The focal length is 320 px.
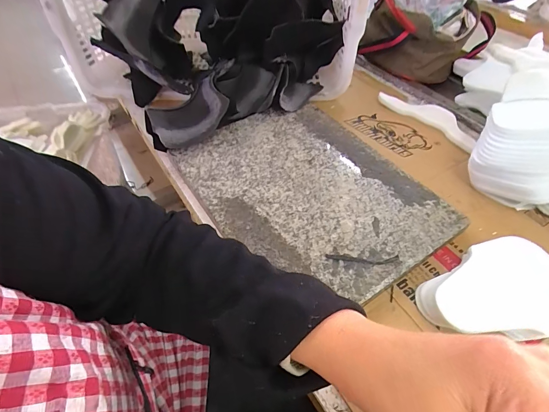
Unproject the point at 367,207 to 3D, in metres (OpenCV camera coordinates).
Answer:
(0.137, 0.002, 0.476)

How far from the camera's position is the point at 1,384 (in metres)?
0.153

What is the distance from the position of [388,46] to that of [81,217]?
741 mm

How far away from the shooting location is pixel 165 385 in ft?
1.277

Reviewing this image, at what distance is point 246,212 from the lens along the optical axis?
0.470 meters

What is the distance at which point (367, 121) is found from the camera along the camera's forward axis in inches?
25.87

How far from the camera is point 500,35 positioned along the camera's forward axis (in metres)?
0.815

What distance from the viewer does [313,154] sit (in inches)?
21.89

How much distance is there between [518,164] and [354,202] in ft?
0.778

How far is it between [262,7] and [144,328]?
589 millimetres

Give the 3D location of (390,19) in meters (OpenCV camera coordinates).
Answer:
(0.280, -0.449, 0.779)

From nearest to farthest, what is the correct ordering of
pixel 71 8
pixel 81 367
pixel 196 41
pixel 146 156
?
pixel 81 367
pixel 71 8
pixel 196 41
pixel 146 156

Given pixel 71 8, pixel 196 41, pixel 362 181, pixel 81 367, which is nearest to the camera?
pixel 81 367

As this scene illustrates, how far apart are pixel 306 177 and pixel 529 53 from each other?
0.587 meters

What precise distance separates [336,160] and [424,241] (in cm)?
19.3

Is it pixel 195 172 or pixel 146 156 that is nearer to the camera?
pixel 195 172

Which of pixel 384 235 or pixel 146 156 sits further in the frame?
pixel 146 156

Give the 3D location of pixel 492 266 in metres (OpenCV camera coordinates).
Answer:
(0.266, 0.074, 0.393)

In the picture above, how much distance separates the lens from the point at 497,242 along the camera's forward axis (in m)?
0.406

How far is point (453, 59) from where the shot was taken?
2.479 ft

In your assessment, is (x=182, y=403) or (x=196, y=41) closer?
(x=182, y=403)

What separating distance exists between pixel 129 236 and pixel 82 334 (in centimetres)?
7.6

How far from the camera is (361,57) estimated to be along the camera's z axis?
79.9 centimetres
